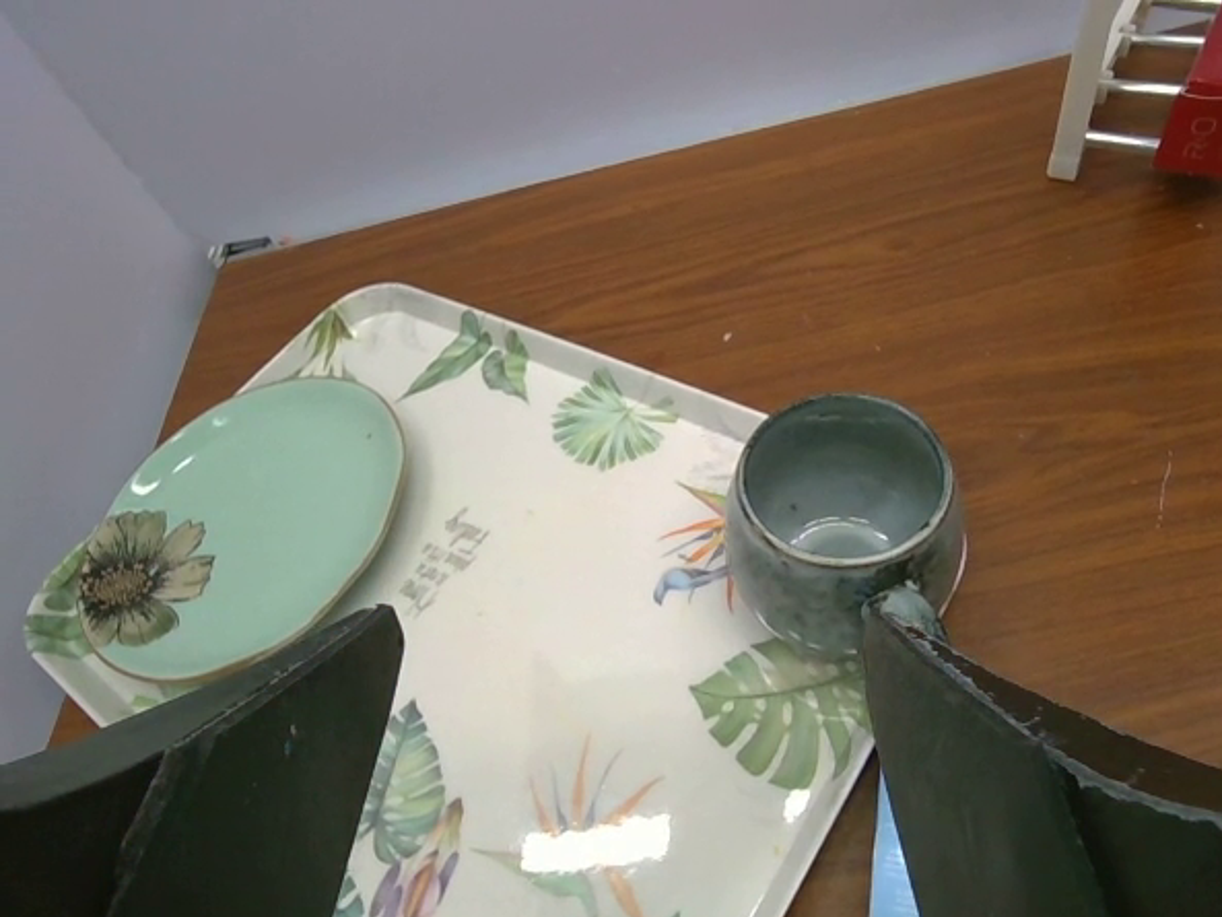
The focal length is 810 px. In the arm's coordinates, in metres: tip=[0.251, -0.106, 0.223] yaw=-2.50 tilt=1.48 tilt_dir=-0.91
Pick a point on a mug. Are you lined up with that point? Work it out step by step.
Mug: at (845, 524)
Going straight down, the gripper lands at: (761, 870)
Gap right in the picture ≈ 0.051 m
Gap up in the picture ≈ 0.144 m
Picture right, in the arm's axes = (cos(yaw), sin(yaw)) = (cos(-2.50), sin(-2.50)) = (-0.801, -0.598)
Picture up, in the arm's axes = (-sin(yaw), cos(yaw)) = (0.598, -0.801)
Move = gap right × picture right + gap up × picture up = 0.051 × (-0.801, -0.598) + 0.144 × (0.598, -0.801) = (0.045, -0.146) m
Goal = tip + move = (0.251, -0.106) + (0.045, -0.146) = (0.296, -0.252) m
Length of the move = √(0.045² + (-0.146)²) = 0.153 m
Lined up (within 0.02 m)? 0.153 ≥ 0.02, so no
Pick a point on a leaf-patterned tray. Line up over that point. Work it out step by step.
Leaf-patterned tray: at (615, 771)
Going straight down, the gripper lands at: (761, 870)
Gap right in the picture ≈ -0.060 m
Gap up in the picture ≈ 0.042 m
Picture right, in the arm's axes = (cos(yaw), sin(yaw)) = (cos(-2.50), sin(-2.50)) = (-0.801, -0.598)
Picture up, in the arm's axes = (-sin(yaw), cos(yaw)) = (0.598, -0.801)
Move = gap right × picture right + gap up × picture up = -0.060 × (-0.801, -0.598) + 0.042 × (0.598, -0.801) = (0.073, 0.002) m
Goal = tip + move = (0.251, -0.106) + (0.073, 0.002) = (0.324, -0.104) m
Length of the move = √(0.073² + 0.002²) = 0.073 m
Lined up before moving (within 0.02 m)? 0.073 ≥ 0.02, so no
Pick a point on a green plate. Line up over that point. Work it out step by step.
Green plate: at (244, 526)
Going straight down, the gripper lands at: (761, 870)
Gap right in the picture ≈ -0.282 m
Gap up in the picture ≈ 0.193 m
Picture right, in the arm's axes = (cos(yaw), sin(yaw)) = (cos(-2.50), sin(-2.50)) = (-0.801, -0.598)
Picture up, in the arm's axes = (-sin(yaw), cos(yaw)) = (0.598, -0.801)
Move = gap right × picture right + gap up × picture up = -0.282 × (-0.801, -0.598) + 0.193 × (0.598, -0.801) = (0.341, 0.014) m
Goal = tip + move = (0.251, -0.106) + (0.341, 0.014) = (0.592, -0.092) m
Length of the move = √(0.341² + 0.014²) = 0.341 m
Lined up before moving (within 0.02 m)? 0.341 ≥ 0.02, so no
